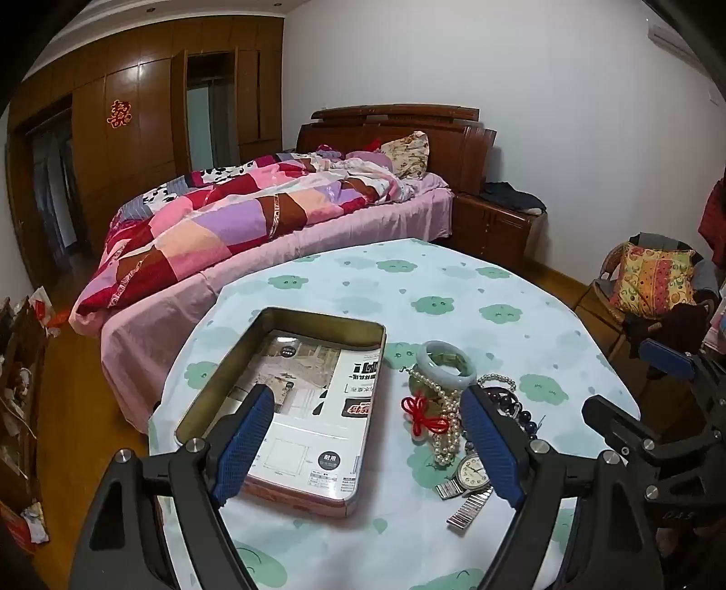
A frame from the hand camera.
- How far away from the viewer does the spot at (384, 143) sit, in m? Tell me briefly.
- It's about 1.81 m away.
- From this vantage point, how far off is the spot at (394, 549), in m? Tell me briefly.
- The camera is 0.15 m from the spot at (394, 549).
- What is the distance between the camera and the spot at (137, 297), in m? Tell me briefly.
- 0.63 m, roughly.
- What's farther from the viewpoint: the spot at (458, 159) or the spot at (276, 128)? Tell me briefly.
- The spot at (276, 128), it's more distant.
